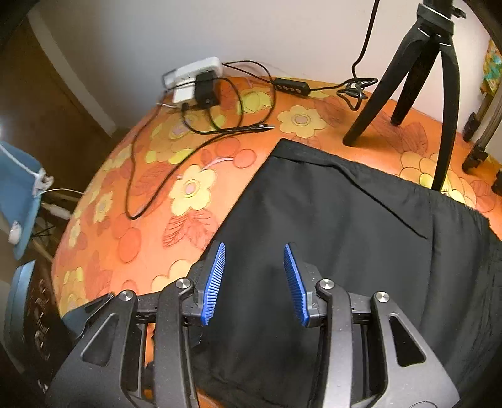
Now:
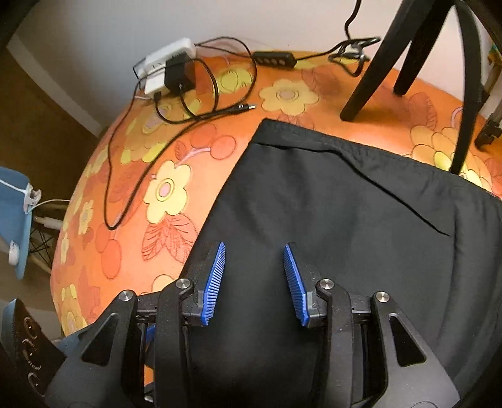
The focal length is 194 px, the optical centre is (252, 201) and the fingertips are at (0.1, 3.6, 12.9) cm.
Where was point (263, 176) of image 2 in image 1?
[277, 183]
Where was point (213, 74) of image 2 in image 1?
[239, 94]
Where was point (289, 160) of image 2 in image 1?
[300, 170]
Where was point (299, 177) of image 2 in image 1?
[306, 184]
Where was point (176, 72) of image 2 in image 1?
[206, 88]
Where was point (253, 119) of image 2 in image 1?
[272, 138]
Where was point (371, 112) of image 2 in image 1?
[369, 138]
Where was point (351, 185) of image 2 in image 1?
[347, 193]
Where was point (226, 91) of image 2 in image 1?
[249, 110]
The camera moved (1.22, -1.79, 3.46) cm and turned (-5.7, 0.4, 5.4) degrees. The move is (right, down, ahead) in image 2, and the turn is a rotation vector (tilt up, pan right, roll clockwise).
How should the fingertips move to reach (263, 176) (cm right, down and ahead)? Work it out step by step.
Match in image 1: (277, 183)
Lens distortion: small
Corrected for the turn = (277, 183) rotated by (5.7, -0.4, -5.4) degrees = (273, 161)
Shift in y = 161 - 176 = -15 px
Pixels from centre = 161 - 201 = -40 px
Depth = (focal length · move down - pixels from centre · move ahead) / shift = (194 · (-1.79) - (-40) · 3.46) / (-15) = (-347.26 - (-138.4)) / (-15) = -208.86 / (-15) = 13.9 cm
Right of the camera = (x - centre x) · depth / focal length = (263 - 252) · 13.9 / 194 = 0.8 cm
Down from the camera = (y - centre y) · depth / focal length = (176 - 201) · 13.9 / 194 = -1.8 cm
From the fingertips = (right, down, depth) - fingertips = (0.8, -1.8, 13.9) - (0.1, 3.6, 12.9) = (0.7, -5.4, 1.0) cm
Between the fingers? no
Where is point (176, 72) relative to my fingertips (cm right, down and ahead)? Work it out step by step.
Match in image 1: (206, 88)
Lens distortion: too large to triangulate
Depth ≈ 22.0 cm
Right of the camera ≈ -11.0 cm
Down from the camera ≈ -18.7 cm
From the fingertips = (right, down, depth) - fingertips = (-11.0, -18.7, 22.0) - (0.1, 3.6, 12.9) = (-11.1, -22.3, 9.1) cm
Between the fingers? no
